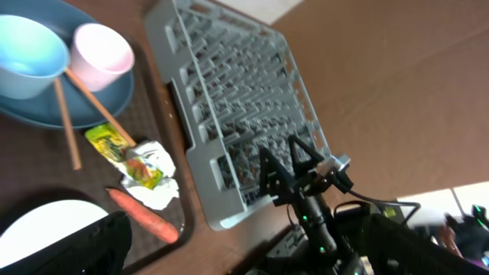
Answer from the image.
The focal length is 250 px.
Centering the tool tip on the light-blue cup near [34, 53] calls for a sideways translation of 26.8 cm left.
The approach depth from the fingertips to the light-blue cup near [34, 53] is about 25.6 cm.
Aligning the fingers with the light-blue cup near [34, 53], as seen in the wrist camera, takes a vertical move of 3.2 cm up.
